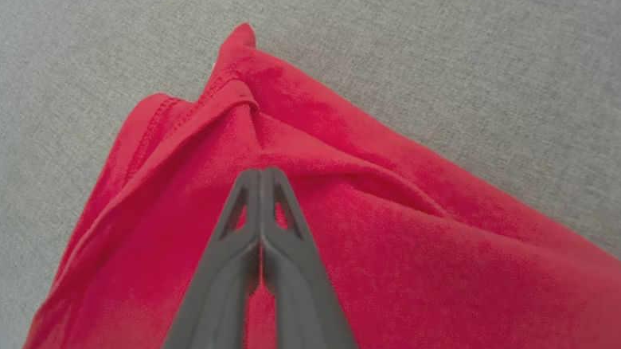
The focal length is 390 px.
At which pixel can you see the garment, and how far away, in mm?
[442, 275], 131 mm

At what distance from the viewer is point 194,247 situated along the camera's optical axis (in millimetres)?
150

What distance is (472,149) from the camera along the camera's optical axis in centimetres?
15.6

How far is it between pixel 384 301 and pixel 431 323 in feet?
0.053

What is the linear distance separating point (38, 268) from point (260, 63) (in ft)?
0.558

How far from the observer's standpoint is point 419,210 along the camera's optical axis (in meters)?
0.141

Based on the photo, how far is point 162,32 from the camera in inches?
8.80

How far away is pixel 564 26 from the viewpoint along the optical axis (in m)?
0.167

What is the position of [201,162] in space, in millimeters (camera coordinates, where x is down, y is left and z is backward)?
(-5, 43, -149)

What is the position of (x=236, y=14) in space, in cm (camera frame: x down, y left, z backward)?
(-8.9, 4.1, -21.3)

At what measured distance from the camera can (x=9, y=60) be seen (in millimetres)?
266

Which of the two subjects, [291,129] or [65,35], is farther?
[65,35]

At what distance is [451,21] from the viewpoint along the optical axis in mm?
180

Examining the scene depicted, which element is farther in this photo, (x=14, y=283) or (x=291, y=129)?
(x=14, y=283)

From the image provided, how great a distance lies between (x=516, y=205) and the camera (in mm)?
139

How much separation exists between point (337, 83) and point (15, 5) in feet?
0.950

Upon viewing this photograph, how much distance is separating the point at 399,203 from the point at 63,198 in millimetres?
184

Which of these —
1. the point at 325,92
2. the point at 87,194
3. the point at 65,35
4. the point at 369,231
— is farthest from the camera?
the point at 65,35
